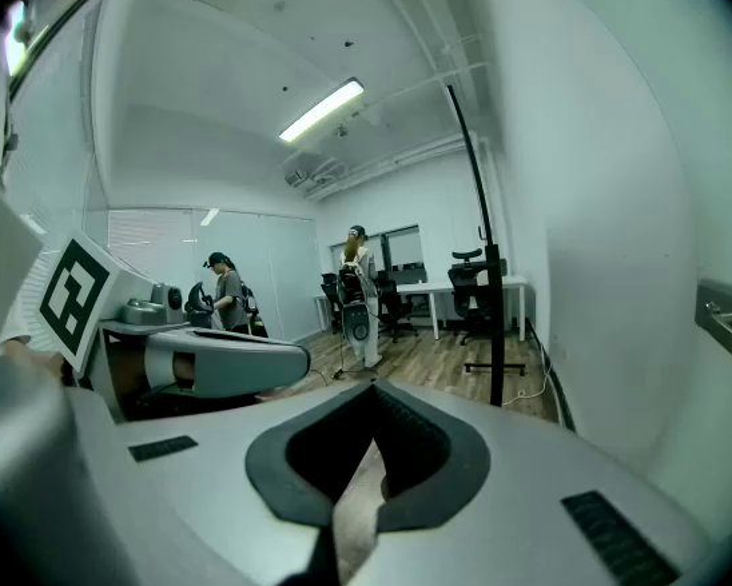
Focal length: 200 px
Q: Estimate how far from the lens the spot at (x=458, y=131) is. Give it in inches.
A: roughly 93.9in
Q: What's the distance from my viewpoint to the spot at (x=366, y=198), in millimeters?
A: roughly 3676mm
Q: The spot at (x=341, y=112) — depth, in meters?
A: roughly 2.340m
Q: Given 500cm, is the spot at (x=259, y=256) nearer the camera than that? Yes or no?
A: yes
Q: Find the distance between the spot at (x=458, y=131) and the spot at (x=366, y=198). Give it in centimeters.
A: roughly 201.9cm
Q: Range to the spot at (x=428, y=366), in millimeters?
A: roughly 2098mm
